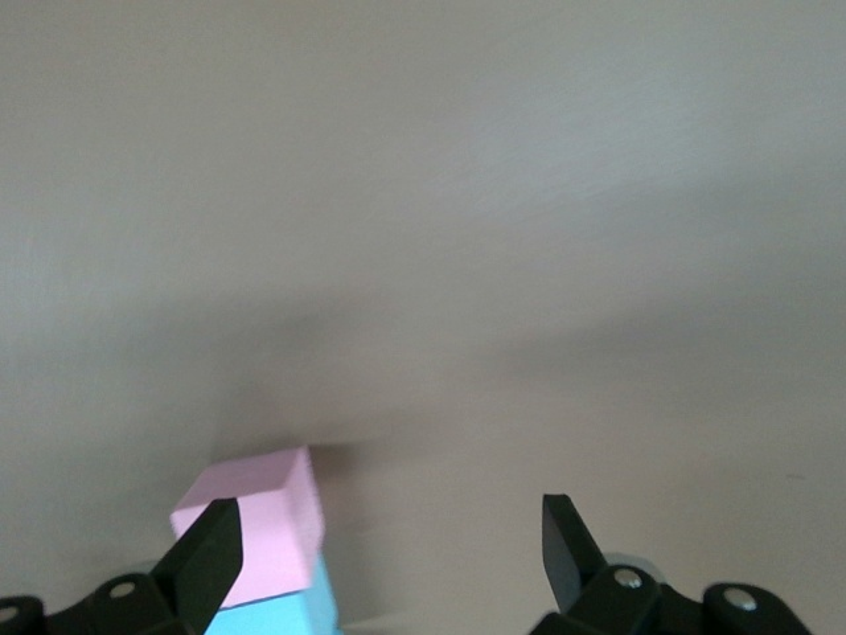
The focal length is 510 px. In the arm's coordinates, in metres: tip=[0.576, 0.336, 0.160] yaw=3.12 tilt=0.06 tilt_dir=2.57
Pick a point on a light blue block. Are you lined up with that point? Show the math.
Light blue block: pixel (307, 611)
Spot straight below the gripper: (394, 377)
Gap right in the image ≈ -0.051 m
Gap up in the image ≈ -0.118 m
Image right, in the arm's axes = (cos(yaw), sin(yaw)) = (cos(3.12), sin(3.12)) = (-1.000, 0.022)
Image up, in the arm's axes = (-sin(yaw), cos(yaw)) = (-0.022, -1.000)
Move = gap right * image right + gap up * image up = -0.051 * (-1.000, 0.022) + (-0.118) * (-0.022, -1.000) = (0.054, 0.117) m
Target = tip + move = (0.576, 0.336) + (0.054, 0.117) = (0.630, 0.453) m
Length of the move = sqrt(0.054^2 + 0.117^2) = 0.129 m
Lined up (within 0.02 m)? 0.129 >= 0.02, so no
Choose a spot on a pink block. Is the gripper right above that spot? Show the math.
Pink block: pixel (274, 488)
Spot straight below the gripper: (394, 377)
Gap right in the image ≈ -0.063 m
Gap up in the image ≈ -0.042 m
Image right, in the arm's axes = (cos(yaw), sin(yaw)) = (cos(3.12), sin(3.12)) = (-1.000, 0.022)
Image up, in the arm's axes = (-sin(yaw), cos(yaw)) = (-0.022, -1.000)
Move = gap right * image right + gap up * image up = -0.063 * (-1.000, 0.022) + (-0.042) * (-0.022, -1.000) = (0.064, 0.041) m
Target = tip + move = (0.576, 0.336) + (0.064, 0.041) = (0.640, 0.377) m
Length of the move = sqrt(0.064^2 + 0.041^2) = 0.076 m
Lined up (within 0.02 m)? 0.076 >= 0.02, so no
